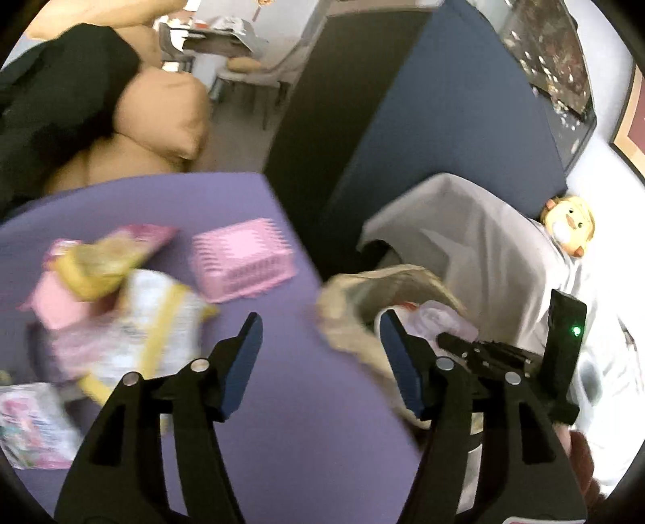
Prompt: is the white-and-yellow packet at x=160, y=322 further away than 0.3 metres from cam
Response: No.

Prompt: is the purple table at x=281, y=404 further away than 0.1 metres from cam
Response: Yes.

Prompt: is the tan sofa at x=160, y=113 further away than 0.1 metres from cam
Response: Yes.

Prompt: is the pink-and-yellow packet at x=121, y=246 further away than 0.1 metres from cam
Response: Yes.

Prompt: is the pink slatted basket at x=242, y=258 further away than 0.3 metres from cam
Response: No.

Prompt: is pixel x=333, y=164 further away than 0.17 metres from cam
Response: Yes.

